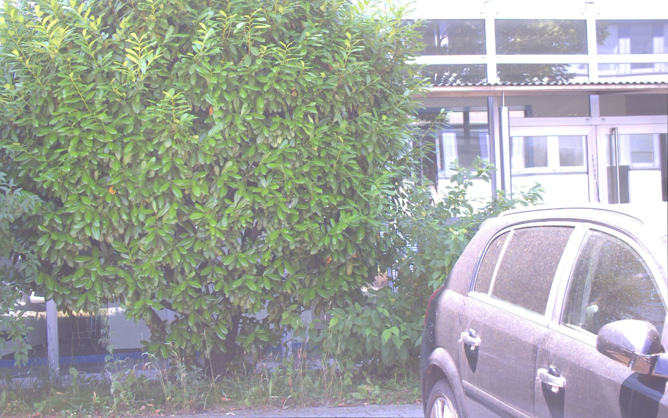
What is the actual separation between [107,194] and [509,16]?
6410mm

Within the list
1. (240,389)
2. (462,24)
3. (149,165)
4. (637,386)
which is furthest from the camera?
(462,24)

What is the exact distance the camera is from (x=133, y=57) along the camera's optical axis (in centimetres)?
822

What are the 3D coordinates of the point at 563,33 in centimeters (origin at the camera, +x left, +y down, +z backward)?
(-277, -203, -1422)

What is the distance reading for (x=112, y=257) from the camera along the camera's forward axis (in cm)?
859

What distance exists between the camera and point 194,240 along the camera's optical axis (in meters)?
8.56

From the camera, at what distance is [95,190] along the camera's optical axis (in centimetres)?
804

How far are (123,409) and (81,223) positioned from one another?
4.22ft

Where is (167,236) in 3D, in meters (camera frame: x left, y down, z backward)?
(1.13, 0.21, -8.16)

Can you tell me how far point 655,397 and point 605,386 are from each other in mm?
375

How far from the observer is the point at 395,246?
28.8 feet

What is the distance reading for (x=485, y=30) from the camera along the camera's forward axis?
535 inches

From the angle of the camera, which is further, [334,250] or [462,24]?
[462,24]

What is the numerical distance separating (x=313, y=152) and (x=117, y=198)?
1.40 meters

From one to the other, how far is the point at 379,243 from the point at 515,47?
6769 millimetres

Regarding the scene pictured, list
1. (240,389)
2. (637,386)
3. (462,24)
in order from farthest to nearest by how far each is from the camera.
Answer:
(462,24) → (240,389) → (637,386)

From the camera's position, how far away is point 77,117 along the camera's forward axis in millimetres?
7952

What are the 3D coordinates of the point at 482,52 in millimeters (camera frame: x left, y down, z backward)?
(-1864, -1876, -14756)

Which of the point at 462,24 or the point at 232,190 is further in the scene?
the point at 462,24

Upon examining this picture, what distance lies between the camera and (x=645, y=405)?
3.72 metres

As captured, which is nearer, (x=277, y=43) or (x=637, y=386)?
(x=637, y=386)

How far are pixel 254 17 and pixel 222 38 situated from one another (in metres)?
0.76

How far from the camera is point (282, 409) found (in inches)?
328
